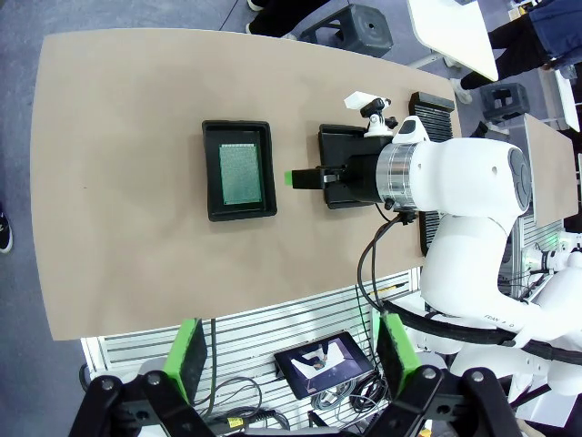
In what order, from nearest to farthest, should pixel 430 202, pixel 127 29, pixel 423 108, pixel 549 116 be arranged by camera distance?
pixel 430 202, pixel 127 29, pixel 423 108, pixel 549 116

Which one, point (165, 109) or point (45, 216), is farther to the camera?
point (165, 109)

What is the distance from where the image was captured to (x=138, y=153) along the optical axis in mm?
552

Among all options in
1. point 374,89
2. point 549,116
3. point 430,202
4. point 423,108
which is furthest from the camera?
point 549,116

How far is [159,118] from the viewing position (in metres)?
0.57

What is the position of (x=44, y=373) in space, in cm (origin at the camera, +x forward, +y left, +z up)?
(109.6, 114.4, -69.6)

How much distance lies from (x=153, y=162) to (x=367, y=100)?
392 mm

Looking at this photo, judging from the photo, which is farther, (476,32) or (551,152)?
(551,152)

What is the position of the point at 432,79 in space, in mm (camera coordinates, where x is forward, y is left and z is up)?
(926, -457, 463)

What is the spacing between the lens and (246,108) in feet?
2.13

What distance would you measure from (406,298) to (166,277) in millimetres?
786

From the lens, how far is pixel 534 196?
1328 millimetres

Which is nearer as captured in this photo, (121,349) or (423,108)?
(121,349)

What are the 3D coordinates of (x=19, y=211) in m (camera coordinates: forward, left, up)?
(1.066, 1.165, 0.049)

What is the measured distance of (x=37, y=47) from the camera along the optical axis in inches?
40.74

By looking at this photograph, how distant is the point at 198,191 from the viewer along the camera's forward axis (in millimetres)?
608

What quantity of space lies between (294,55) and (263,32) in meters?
0.91

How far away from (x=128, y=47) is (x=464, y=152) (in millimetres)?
611

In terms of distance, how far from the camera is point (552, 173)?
149.5 cm

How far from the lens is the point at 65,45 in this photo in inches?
18.26

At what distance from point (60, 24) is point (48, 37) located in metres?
1.06

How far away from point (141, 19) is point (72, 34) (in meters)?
1.06

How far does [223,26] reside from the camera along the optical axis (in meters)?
1.46
